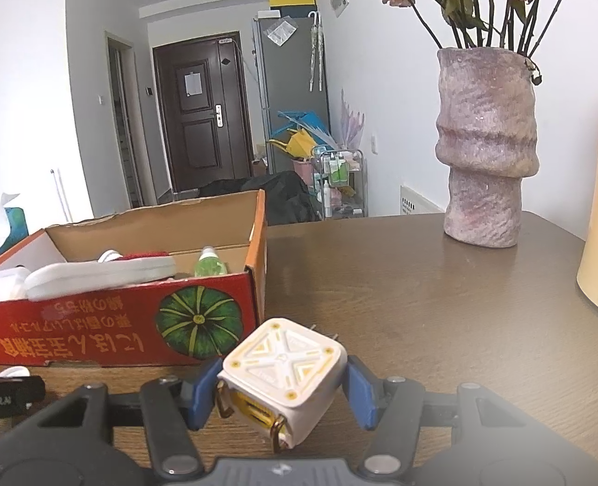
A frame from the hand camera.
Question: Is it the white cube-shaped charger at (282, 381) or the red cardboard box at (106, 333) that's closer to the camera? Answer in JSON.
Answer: {"answer": "white cube-shaped charger"}

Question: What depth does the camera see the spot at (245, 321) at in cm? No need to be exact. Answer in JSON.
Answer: {"answer_cm": 21}

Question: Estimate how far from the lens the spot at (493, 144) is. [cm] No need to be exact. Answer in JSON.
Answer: {"answer_cm": 33}

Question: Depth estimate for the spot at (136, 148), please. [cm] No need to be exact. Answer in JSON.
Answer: {"answer_cm": 356}

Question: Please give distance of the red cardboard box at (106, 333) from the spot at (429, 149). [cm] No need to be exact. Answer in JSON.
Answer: {"answer_cm": 113}

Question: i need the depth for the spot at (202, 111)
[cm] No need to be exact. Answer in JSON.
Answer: {"answer_cm": 427}

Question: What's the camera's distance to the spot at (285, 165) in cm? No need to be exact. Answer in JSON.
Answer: {"answer_cm": 288}

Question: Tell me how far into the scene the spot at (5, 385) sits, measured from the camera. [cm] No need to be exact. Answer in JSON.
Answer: {"answer_cm": 11}

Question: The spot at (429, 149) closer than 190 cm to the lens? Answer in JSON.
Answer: {"answer": true}

